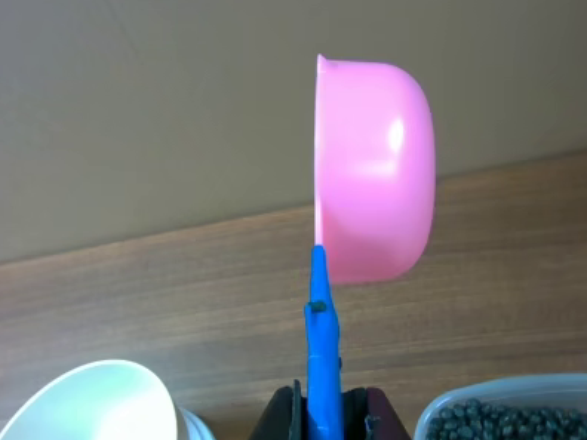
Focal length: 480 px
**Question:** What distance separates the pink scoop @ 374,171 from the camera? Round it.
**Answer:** roughly 0.13 m

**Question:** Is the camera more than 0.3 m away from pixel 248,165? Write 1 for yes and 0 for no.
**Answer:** 1

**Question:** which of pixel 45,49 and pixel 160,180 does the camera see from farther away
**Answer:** pixel 160,180

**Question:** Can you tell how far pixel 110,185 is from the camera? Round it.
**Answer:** roughly 0.62 m

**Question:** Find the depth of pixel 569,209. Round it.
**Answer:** roughly 0.49 m

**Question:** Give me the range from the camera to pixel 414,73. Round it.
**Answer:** roughly 0.48 m

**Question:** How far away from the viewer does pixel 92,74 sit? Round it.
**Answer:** roughly 0.51 m

